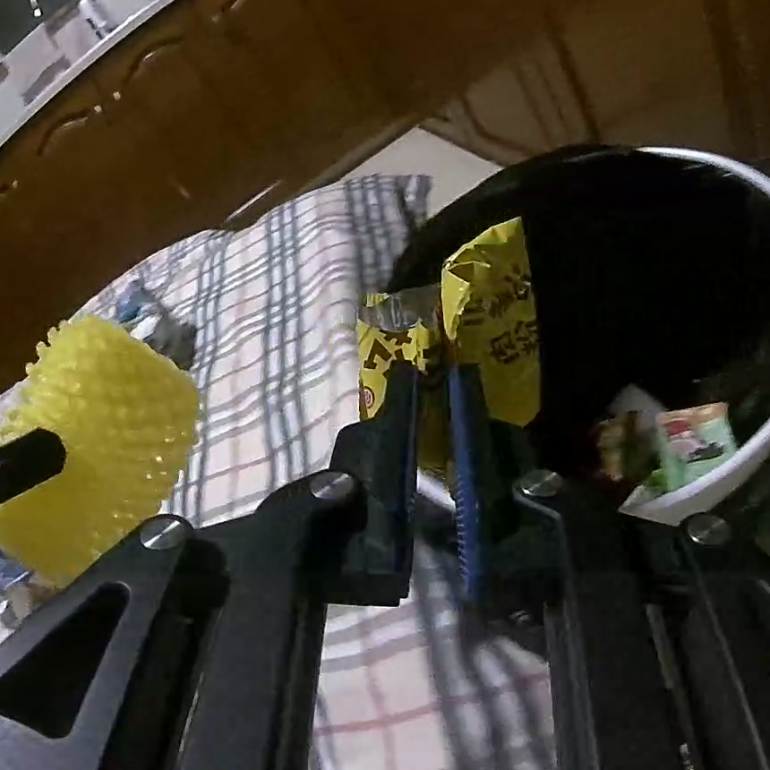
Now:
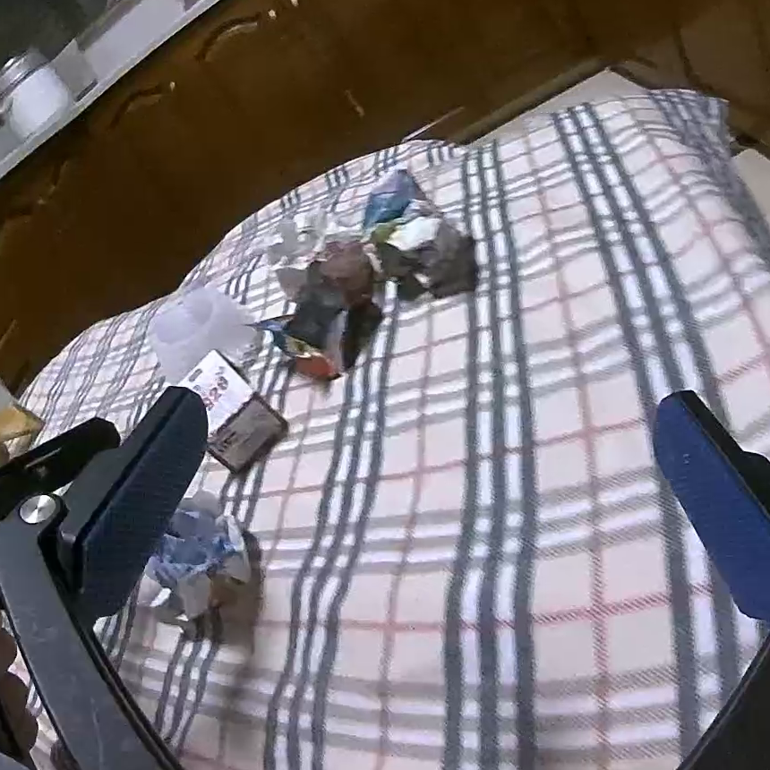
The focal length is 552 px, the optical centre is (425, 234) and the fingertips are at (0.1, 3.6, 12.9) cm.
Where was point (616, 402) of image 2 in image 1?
[253, 446]
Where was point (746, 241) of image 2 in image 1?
[348, 318]
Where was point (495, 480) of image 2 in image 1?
[182, 505]
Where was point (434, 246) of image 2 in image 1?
[155, 338]
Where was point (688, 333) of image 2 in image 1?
[294, 394]
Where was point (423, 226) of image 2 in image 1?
[148, 323]
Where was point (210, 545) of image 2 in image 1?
[24, 564]
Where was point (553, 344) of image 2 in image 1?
[224, 406]
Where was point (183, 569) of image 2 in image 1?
[8, 581]
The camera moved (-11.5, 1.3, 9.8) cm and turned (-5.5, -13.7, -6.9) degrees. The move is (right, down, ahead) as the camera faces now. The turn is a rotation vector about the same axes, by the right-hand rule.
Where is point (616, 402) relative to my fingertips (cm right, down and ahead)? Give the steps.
Same point in image 1: (253, 446)
Lens distortion: too large to triangulate
Estimated depth ≈ 20.5 cm
Right of the camera ≈ 7.7 cm
Down from the camera ≈ 6.7 cm
From the fingertips = (right, down, depth) - fingertips = (7.7, 6.7, 20.5) - (0.1, 3.6, 12.9) = (7.6, 3.1, 7.6) cm
Is that point where the fingertips would close? no
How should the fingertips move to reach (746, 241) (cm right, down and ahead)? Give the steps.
Same point in image 1: (348, 318)
Lens distortion: too large to triangulate
Estimated depth ≈ 21.3 cm
Right of the camera ≈ 14.1 cm
Down from the camera ≈ 0.3 cm
From the fingertips = (right, down, depth) - fingertips = (14.1, 0.3, 21.3) - (0.1, 3.6, 12.9) = (14.0, -3.3, 8.4) cm
Is that point where the fingertips would close? no
